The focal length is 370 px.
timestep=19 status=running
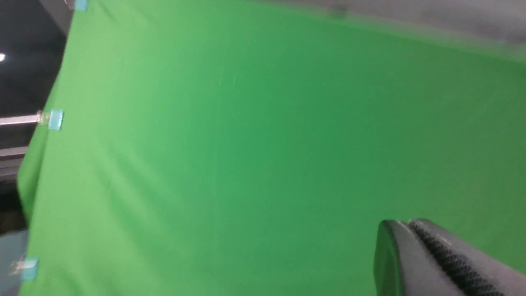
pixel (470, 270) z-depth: 8.9 cm
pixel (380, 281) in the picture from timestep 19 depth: 11.2 cm
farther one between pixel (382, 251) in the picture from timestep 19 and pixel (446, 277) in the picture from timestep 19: pixel (382, 251) in the picture from timestep 19
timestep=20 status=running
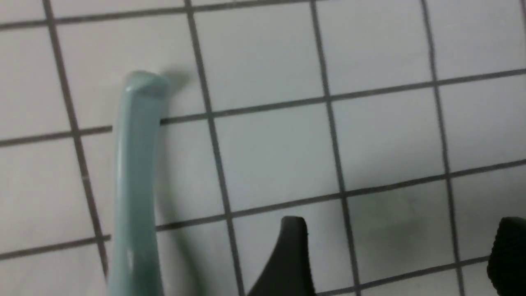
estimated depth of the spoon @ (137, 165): 13.3 cm
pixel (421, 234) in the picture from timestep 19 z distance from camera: 10.3 cm
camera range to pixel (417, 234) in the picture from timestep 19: 10.3 cm
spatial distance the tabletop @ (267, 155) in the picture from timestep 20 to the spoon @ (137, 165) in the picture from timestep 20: 4.7 cm
